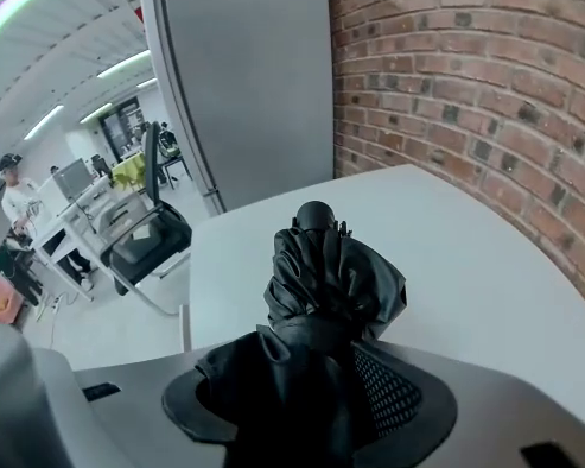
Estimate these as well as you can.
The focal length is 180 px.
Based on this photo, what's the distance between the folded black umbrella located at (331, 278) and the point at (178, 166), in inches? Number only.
147.8
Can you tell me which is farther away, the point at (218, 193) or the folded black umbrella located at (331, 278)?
point at (218, 193)
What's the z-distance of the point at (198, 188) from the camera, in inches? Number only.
22.8
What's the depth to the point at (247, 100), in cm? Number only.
49.3
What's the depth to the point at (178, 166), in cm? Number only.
294.8
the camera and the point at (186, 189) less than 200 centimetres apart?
no
